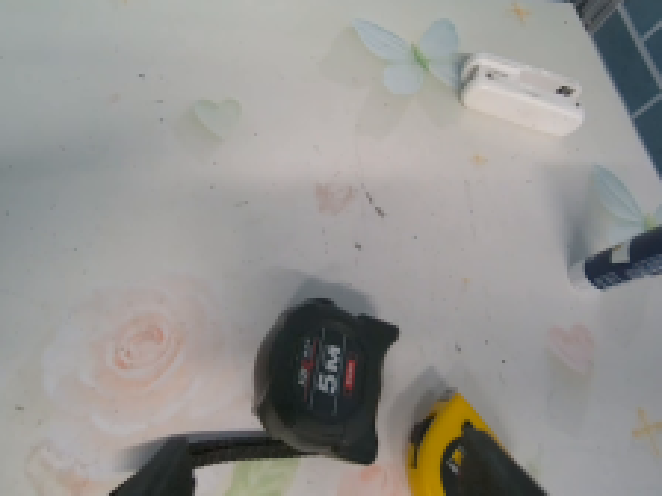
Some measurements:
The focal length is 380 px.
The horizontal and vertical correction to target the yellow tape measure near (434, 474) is 5.9 cm right and 10.3 cm down.
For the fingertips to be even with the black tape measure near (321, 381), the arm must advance 7.6 cm.
